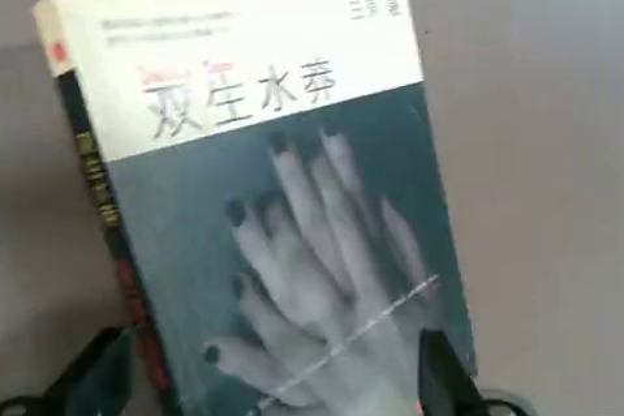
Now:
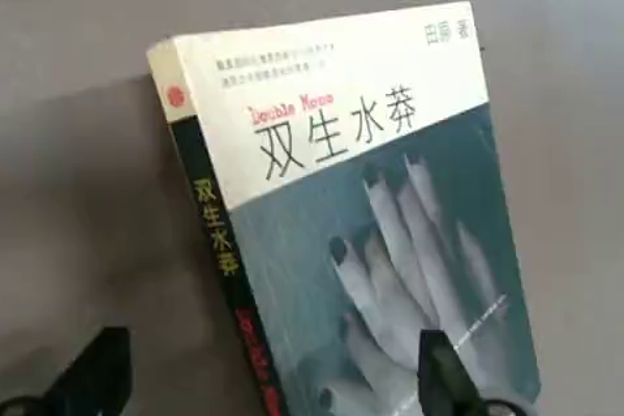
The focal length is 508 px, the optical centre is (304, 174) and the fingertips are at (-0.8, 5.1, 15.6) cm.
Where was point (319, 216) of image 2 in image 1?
[216, 178]
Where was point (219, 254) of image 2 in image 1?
[100, 207]
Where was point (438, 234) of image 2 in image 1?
[357, 206]
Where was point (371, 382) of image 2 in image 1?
[268, 345]
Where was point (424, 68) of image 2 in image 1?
[346, 42]
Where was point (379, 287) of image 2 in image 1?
[283, 252]
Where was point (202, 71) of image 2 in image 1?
[85, 28]
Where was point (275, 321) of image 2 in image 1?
[157, 274]
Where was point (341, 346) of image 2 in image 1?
[235, 305]
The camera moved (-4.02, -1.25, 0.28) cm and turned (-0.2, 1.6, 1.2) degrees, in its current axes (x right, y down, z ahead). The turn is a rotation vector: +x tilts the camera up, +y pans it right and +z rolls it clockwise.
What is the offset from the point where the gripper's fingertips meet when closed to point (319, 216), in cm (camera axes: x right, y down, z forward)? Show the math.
In image 1: (216, 178)
Lens distortion: small
With the camera's turn undone = (216, 178) rotated by (0.2, -1.6, -1.2) degrees = (201, 178)
Parallax in x = 201 - 319 = -118 px
Pixels from centre = 201 - 304 = -103 px
Depth = (focal length * move right - pixels from centre * move ahead) / parallax = (508 * (-4.02) - (-103) * 0.28) / (-118) = (-2042.16 - (-28.84)) / (-118) = -2013.32 / (-118) = 17.1 cm
Right of the camera = (x - centre x) * depth / focal length = (319 - 304) * 17.1 / 508 = 0.5 cm
Down from the camera = (y - centre y) * depth / focal length = (216 - 174) * 17.1 / 508 = 1.4 cm
Offset = (right, down, depth) - fingertips = (0.5, 1.4, 17.1) - (-0.8, 5.1, 15.6) = (1.3, -3.7, 1.5) cm
Between the fingers? no
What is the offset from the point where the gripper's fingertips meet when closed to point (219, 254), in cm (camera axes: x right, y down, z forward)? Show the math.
In image 1: (100, 207)
Lens distortion: small
With the camera's turn undone = (100, 207) rotated by (0.2, -1.6, -1.2) degrees = (84, 210)
Parallax in x = 84 - 219 = -135 px
Pixels from centre = 84 - 304 = -220 px
Depth = (focal length * move right - pixels from centre * move ahead) / parallax = (508 * (-4.02) - (-220) * 0.28) / (-135) = (-2042.16 - (-61.6)) / (-135) = -1980.56 / (-135) = 14.7 cm
Right of the camera = (x - centre x) * depth / focal length = (219 - 304) * 14.7 / 508 = -2.5 cm
Down from the camera = (y - centre y) * depth / focal length = (254 - 174) * 14.7 / 508 = 2.3 cm
Offset = (right, down, depth) - fingertips = (-2.5, 2.3, 14.7) - (-0.8, 5.1, 15.6) = (-1.7, -2.8, -0.9) cm
Between the fingers? no
